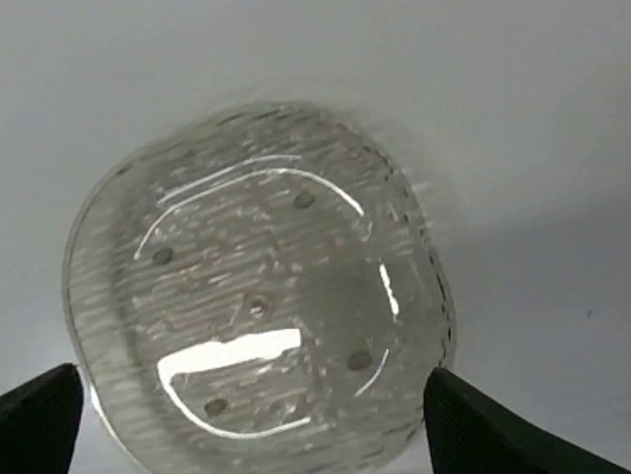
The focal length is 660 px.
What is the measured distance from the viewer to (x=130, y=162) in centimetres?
27.4

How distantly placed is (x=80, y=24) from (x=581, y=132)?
20.3 cm

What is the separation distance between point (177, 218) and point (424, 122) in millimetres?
103

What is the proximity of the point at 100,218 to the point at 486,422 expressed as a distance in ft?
0.686

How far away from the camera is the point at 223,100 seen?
0.876 ft

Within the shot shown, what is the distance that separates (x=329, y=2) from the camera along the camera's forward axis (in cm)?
26.0

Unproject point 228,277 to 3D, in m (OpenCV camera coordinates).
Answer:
(-0.035, 0.016, 0.264)

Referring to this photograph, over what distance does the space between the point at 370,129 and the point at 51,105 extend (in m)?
0.137

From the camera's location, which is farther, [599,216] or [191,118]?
[191,118]

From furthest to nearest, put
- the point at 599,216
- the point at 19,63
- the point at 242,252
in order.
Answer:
the point at 19,63, the point at 242,252, the point at 599,216

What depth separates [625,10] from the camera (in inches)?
9.48

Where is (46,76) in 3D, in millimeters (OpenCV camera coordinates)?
(-115, -68, 283)

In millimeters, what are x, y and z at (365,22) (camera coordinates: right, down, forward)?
(18, -80, 258)

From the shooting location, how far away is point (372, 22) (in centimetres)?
25.7

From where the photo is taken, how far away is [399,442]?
0.249 meters

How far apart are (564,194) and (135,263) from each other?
168mm

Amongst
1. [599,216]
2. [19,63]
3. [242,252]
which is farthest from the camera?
[19,63]

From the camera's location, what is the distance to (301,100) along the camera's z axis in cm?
26.1

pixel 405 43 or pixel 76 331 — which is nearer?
pixel 405 43

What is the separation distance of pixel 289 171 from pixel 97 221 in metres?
0.085

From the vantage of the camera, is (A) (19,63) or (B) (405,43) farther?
(A) (19,63)

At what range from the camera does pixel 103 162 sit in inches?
10.88

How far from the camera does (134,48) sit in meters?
0.275
